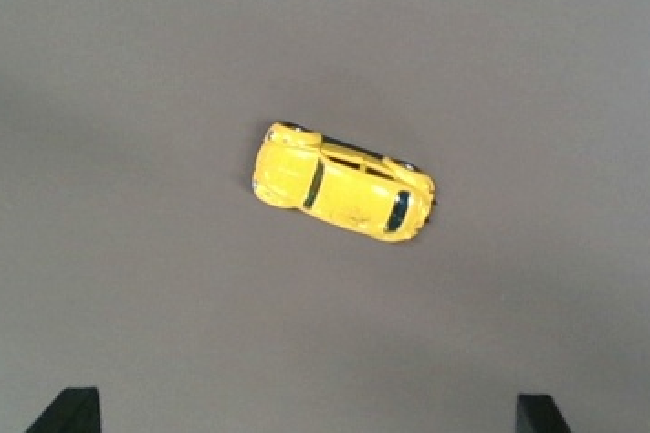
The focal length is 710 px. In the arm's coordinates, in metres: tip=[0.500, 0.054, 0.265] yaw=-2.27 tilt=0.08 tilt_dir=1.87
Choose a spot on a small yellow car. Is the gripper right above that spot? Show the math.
Small yellow car: pixel (375, 194)
Spot straight below the gripper: (354, 183)
Offset right in the picture ~ 0.012 m
Offset up in the picture ~ -0.006 m
Picture right, in the arm's axes = (cos(yaw), sin(yaw)) = (cos(-2.27), sin(-2.27)) = (-0.644, -0.765)
Picture up, in the arm's axes = (-sin(yaw), cos(yaw)) = (0.765, -0.644)
Move = offset right * picture right + offset up * picture up = 0.012 * (-0.644, -0.765) + (-0.006) * (0.765, -0.644) = (-0.012, -0.005) m
Goal = tip + move = (0.500, 0.054) + (-0.012, -0.005) = (0.488, 0.049) m
Length of the move = sqrt((-0.012)**2 + (-0.005)**2) = 0.013 m
Lined up (within 0.02 m)? 0.013 < 0.02, so yes
